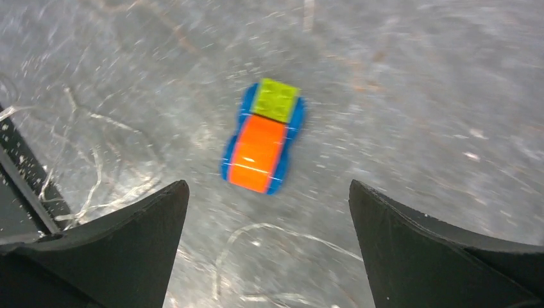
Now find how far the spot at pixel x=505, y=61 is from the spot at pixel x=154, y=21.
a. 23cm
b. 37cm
b
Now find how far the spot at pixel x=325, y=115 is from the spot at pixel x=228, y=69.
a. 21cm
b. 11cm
b
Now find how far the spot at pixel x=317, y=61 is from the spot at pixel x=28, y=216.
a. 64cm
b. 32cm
b
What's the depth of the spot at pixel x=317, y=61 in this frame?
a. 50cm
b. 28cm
b
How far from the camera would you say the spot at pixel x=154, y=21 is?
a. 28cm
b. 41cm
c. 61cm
a
